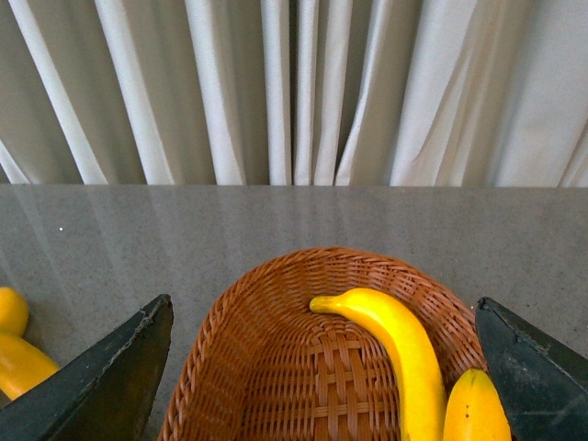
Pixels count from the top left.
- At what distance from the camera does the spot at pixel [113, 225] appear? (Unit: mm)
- ~579 millimetres
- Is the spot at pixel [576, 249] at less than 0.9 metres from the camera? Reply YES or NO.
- YES
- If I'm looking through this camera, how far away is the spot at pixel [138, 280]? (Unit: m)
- ~0.468 metres
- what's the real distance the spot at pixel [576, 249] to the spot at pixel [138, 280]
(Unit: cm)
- ~59.1 centimetres
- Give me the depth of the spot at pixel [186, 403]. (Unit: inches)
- ~10.2 inches
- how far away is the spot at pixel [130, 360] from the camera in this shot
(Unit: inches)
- ~3.0 inches
